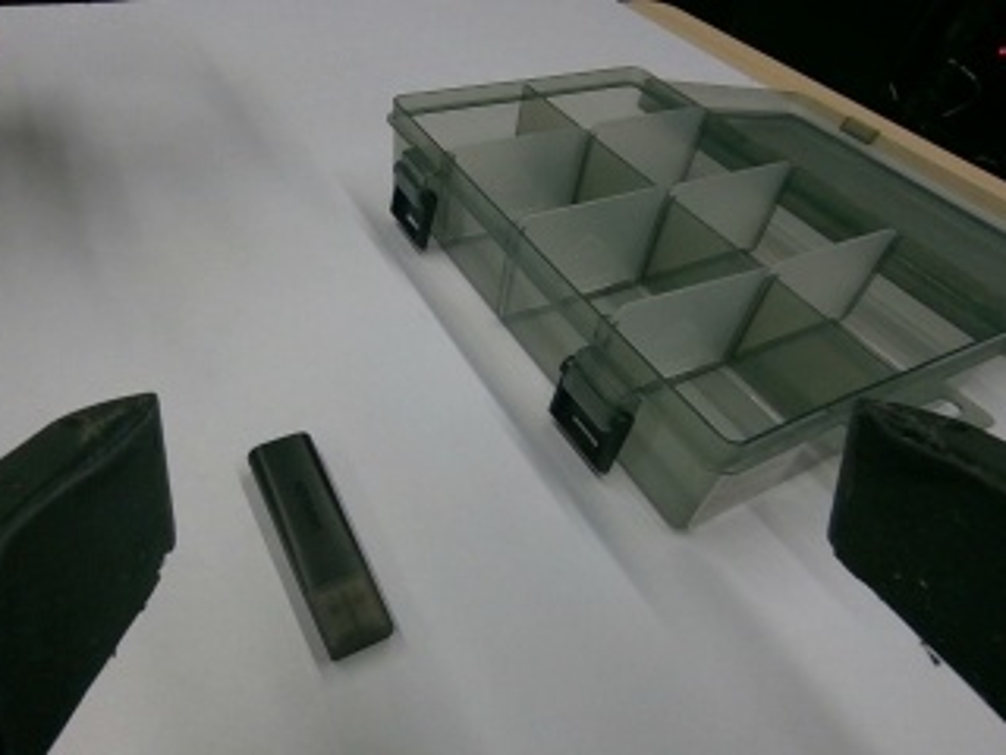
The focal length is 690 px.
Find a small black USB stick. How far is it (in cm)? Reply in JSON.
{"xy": [328, 567], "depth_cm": 16.7}
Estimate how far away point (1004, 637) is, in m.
0.07
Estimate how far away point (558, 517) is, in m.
0.19
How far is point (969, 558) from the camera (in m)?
0.07
